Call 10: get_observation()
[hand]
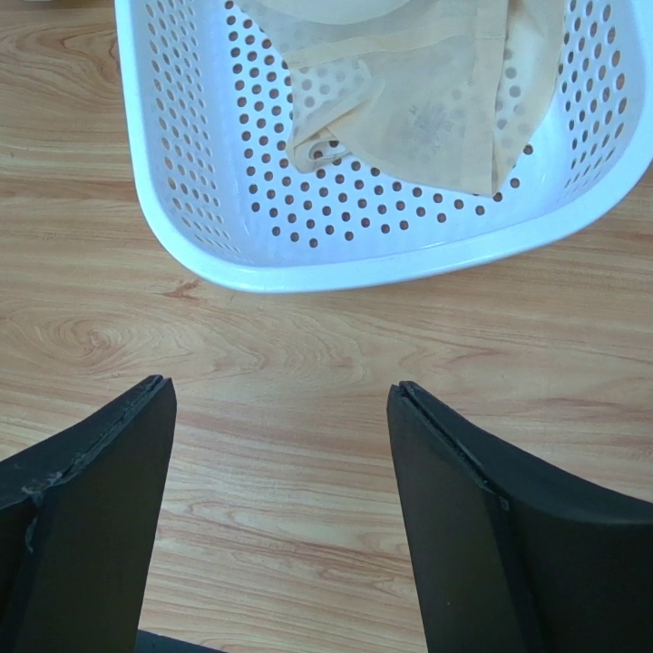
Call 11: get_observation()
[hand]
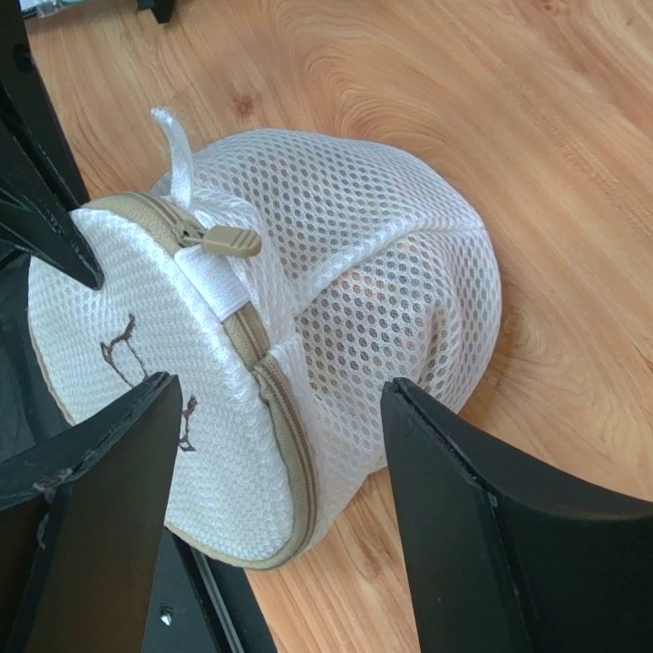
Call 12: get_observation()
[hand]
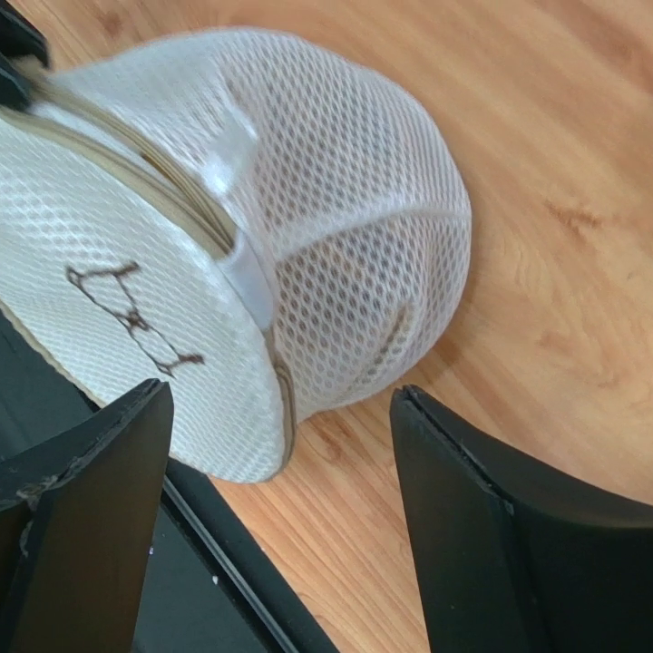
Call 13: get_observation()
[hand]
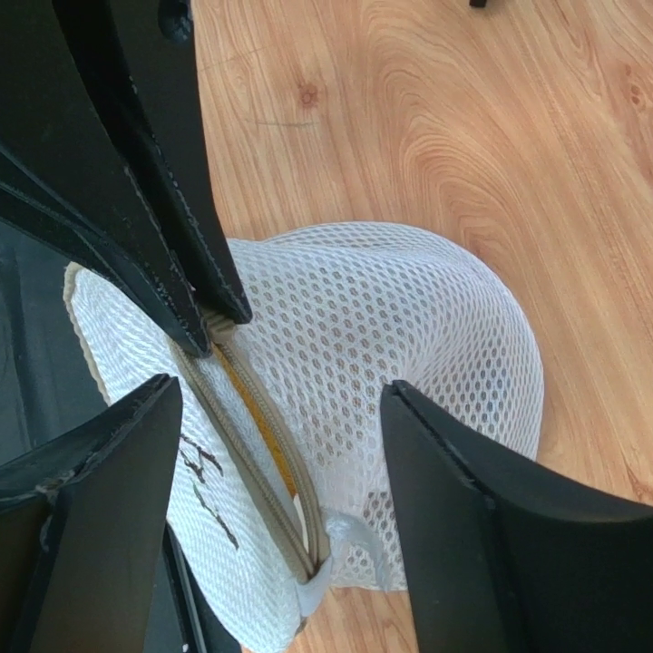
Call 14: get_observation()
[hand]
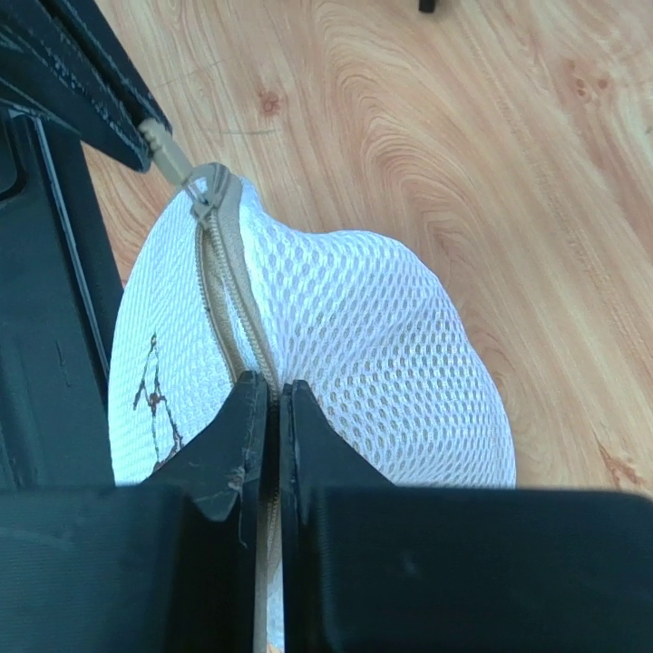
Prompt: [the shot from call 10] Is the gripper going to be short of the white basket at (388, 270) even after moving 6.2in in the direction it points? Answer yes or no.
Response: No.

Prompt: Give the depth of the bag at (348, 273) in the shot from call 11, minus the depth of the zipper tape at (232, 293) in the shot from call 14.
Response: 2.4in.

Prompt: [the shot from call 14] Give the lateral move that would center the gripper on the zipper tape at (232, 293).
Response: Left 0.4in.

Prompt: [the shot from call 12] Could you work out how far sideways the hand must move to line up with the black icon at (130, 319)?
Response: Left 1.9in.

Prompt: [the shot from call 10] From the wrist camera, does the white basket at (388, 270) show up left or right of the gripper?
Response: Right.

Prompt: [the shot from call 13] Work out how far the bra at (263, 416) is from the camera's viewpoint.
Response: Approximately 6.0in.

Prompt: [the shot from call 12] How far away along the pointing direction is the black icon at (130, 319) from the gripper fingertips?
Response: Approximately 1.6in.

